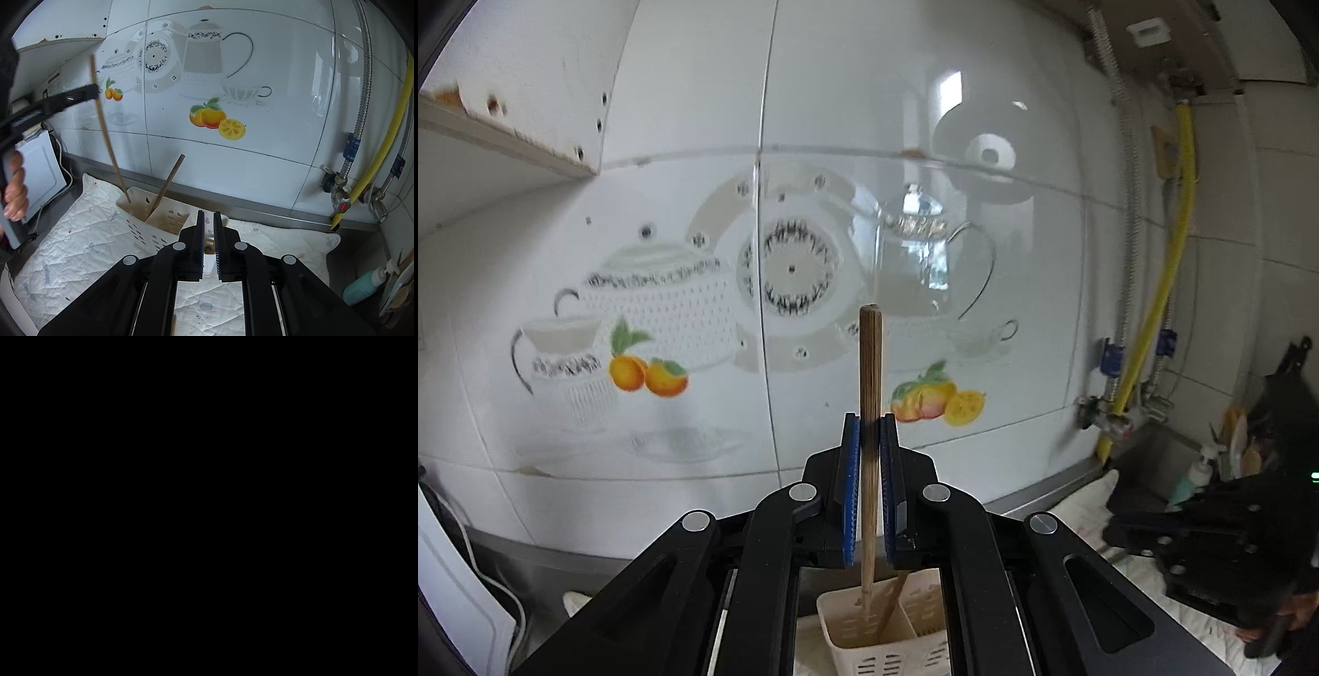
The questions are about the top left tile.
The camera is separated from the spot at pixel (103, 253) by 28.9 cm.
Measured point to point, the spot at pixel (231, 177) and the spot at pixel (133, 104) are 25.3 cm apart.
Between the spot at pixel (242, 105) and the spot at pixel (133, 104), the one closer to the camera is the spot at pixel (242, 105).
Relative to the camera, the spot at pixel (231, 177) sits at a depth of 31.0 cm.
